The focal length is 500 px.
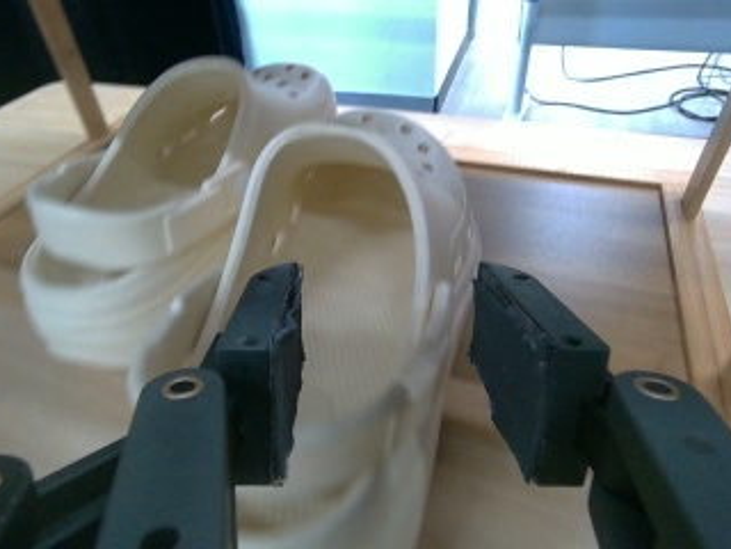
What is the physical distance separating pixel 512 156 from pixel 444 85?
5.140 feet

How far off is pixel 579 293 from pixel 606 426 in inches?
8.05

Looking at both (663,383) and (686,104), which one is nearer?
(663,383)

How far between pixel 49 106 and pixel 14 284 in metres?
0.293

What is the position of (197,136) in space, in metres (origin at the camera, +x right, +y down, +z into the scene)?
(-0.109, -0.090, 0.317)

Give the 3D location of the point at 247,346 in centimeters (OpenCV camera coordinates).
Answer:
(-1.8, 1.1, 7.4)

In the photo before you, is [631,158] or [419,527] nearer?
[419,527]

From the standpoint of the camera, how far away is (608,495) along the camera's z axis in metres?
0.070

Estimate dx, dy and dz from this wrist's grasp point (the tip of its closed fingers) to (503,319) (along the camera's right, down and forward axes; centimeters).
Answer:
(2.0, 0.1, -2.5)

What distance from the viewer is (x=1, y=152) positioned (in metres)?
0.423

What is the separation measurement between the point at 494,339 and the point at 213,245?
0.531 ft

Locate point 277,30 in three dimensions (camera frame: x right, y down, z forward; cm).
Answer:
(-30.9, -85.1, 171.9)

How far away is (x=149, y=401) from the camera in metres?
0.065

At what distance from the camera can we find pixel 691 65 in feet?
6.217

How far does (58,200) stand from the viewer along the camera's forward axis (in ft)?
0.758

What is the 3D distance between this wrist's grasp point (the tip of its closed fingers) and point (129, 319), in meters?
0.137

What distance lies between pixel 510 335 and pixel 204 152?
28.1 cm

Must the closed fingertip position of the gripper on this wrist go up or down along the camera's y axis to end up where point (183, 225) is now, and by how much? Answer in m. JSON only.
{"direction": "up", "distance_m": 0.027}

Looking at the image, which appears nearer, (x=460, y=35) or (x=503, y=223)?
(x=503, y=223)

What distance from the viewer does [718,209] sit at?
0.312 metres

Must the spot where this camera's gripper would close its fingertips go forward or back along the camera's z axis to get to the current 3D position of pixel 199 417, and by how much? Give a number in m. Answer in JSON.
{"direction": "back", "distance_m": 0.051}

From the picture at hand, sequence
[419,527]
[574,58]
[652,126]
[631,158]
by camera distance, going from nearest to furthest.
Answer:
[419,527] → [631,158] → [652,126] → [574,58]

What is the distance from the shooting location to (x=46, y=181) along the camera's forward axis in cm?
22.6

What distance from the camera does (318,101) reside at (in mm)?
340

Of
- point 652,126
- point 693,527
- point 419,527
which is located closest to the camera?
point 693,527

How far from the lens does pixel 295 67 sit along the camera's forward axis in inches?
14.14

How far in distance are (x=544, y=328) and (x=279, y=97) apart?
0.260m
